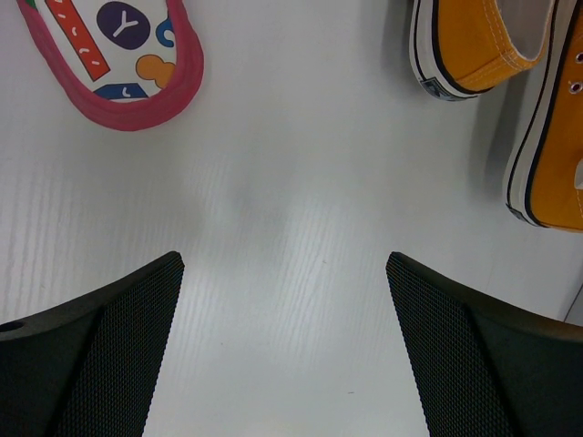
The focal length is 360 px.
Which direction and how far sideways to align the fingertips with the orange canvas sneaker at x=468, y=45? No need to be exact. Say it as you would aloud. Answer: right eleven centimetres
Tell me the distance between the camera and the flip-flop at x=128, y=73. No need to be exact. Say it as you would aloud. Answer: twenty centimetres
Sideways, where's the flip-flop at x=128, y=73 compared to the fingertips? No need to be exact. Say it as you would aloud. Answer: left nine centimetres
